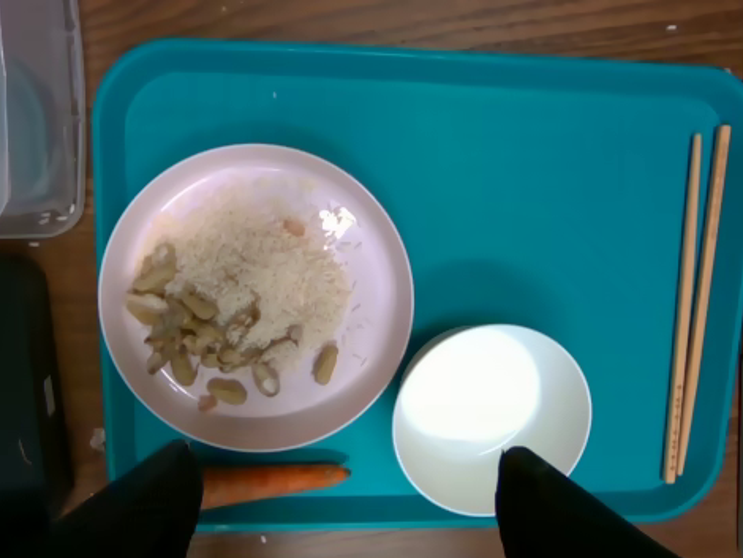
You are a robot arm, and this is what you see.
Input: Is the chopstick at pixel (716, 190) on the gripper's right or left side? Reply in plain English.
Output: Going by the photo, right.
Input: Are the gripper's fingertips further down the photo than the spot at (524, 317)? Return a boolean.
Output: True.
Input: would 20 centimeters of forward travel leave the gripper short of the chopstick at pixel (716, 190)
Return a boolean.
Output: true
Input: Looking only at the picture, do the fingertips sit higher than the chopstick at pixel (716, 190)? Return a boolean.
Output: False.
